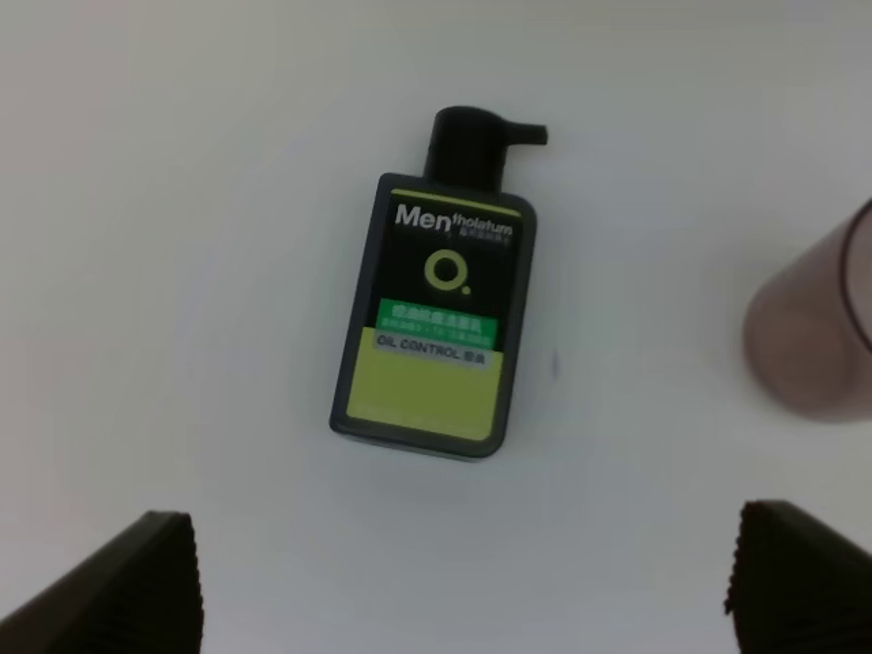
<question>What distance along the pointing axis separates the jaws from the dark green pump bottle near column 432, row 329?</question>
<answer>17.4 centimeters</answer>
